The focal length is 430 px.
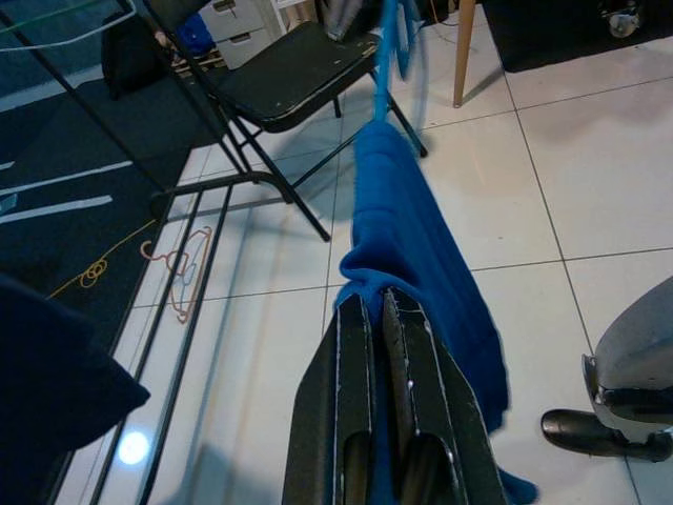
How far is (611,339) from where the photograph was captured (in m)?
0.465

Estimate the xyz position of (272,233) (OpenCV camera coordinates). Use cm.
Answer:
(-19.7, -4.8, 123.8)

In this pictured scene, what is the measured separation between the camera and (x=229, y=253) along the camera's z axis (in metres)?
1.246

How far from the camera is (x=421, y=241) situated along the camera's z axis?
0.451ft

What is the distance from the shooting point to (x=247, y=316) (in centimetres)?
107.9

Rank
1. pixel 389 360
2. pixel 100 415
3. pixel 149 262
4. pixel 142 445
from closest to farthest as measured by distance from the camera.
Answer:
1. pixel 389 360
2. pixel 100 415
3. pixel 142 445
4. pixel 149 262

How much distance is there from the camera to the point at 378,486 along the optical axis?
0.067 meters

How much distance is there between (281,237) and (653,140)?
1.004 metres

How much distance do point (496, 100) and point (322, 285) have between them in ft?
2.732

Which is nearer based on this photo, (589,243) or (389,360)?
(389,360)

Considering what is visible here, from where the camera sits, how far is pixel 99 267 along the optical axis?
4.452 ft

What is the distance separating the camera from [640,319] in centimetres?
41.3

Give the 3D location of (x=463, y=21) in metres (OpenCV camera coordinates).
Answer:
(0.352, -0.657, 1.225)

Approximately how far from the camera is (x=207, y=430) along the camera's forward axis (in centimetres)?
92.8

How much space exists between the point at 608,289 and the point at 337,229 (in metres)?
0.655

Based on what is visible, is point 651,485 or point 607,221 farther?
point 607,221

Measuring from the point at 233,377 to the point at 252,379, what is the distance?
0.170ft

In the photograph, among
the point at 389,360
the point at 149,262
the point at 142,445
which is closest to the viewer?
the point at 389,360

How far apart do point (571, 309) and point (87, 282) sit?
135.0 centimetres

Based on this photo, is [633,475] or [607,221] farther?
[607,221]

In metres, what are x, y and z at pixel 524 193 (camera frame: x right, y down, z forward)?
(0.475, -0.146, 1.103)

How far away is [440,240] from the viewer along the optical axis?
0.158m

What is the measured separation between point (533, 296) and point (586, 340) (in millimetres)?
134
